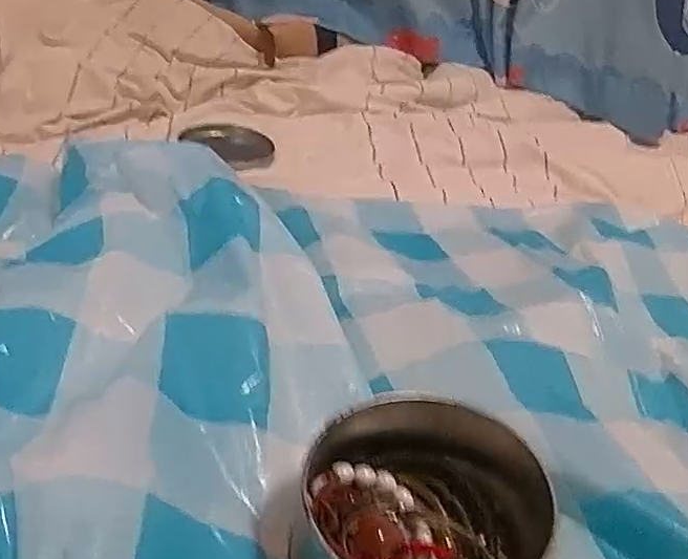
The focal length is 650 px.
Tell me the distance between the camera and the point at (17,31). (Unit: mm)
approx. 714 mm
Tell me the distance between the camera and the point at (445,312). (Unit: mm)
approx. 384 mm
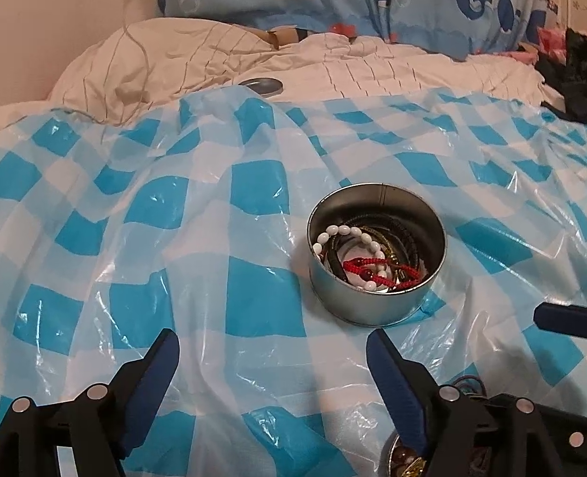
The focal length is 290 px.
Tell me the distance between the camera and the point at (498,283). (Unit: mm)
approx. 195 mm
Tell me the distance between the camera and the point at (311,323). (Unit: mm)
approx. 198 mm
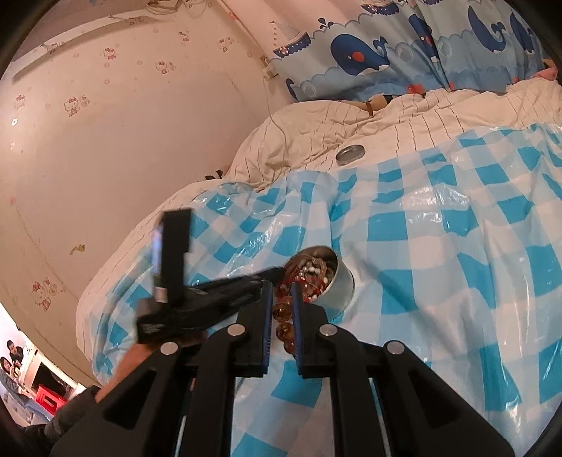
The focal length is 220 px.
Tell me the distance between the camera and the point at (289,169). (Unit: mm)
approx. 821 mm
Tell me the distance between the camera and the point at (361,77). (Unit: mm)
approx. 749 mm
